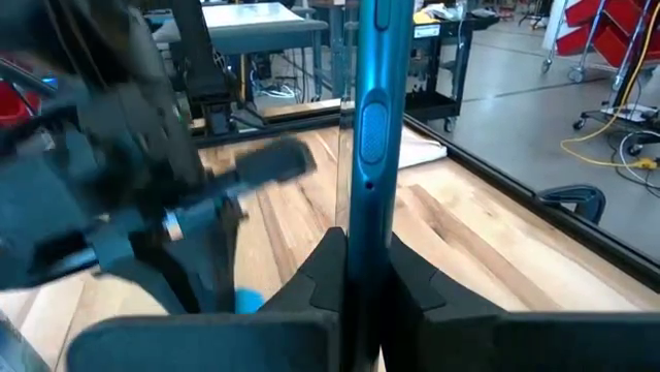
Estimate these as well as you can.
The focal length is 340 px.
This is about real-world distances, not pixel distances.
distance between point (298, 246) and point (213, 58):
34.6 cm
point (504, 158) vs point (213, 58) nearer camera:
point (213, 58)
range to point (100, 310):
33.6 cm
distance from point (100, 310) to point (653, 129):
346.1 cm
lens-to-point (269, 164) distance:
16.9 cm
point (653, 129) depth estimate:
248.2 cm
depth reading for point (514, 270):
36.6 cm
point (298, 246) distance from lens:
41.3 cm
